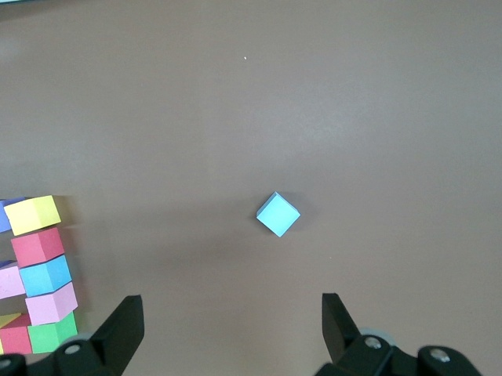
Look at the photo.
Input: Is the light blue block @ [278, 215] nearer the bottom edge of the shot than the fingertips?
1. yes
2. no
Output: 2
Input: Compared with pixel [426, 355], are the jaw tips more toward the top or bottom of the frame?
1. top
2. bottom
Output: 1
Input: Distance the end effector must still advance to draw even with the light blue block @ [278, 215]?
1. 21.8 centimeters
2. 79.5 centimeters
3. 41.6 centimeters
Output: 3
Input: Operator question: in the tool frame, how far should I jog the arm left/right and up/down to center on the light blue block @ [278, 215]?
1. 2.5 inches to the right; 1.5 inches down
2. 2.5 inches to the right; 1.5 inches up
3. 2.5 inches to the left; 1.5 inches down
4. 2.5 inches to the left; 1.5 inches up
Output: 1
